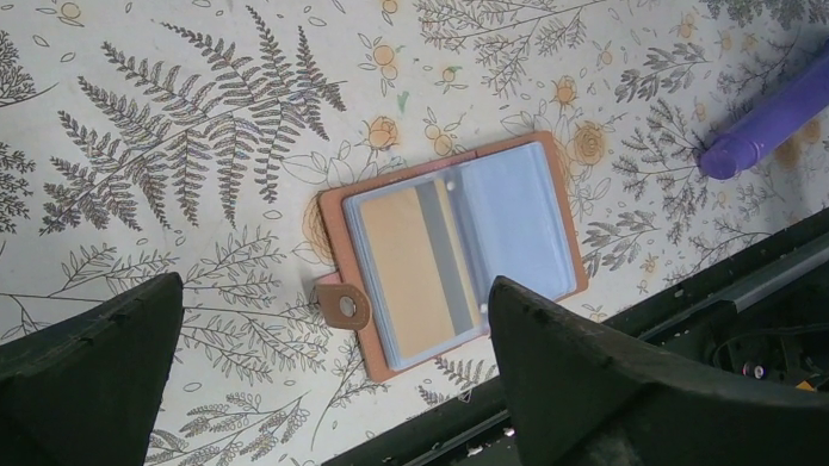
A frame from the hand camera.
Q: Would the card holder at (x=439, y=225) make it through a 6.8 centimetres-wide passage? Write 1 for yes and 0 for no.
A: 0
